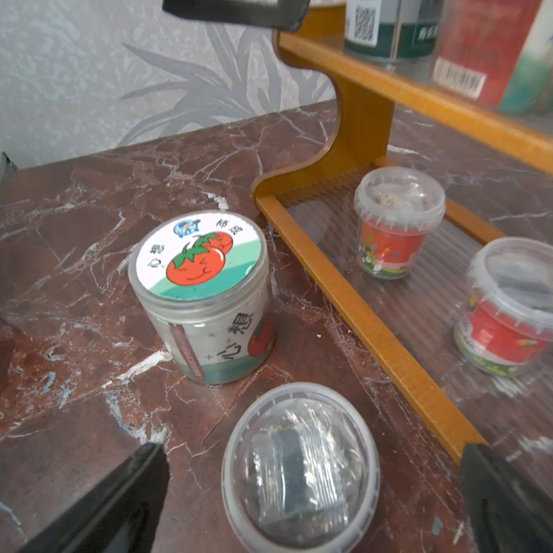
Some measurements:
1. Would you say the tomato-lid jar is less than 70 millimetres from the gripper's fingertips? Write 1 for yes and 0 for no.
0
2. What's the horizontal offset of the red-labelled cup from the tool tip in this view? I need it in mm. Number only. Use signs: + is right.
+62
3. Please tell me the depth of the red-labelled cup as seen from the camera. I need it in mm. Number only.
227
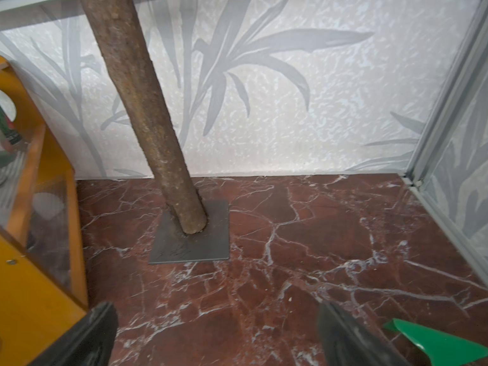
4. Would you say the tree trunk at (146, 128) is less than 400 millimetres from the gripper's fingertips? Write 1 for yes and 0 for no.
1
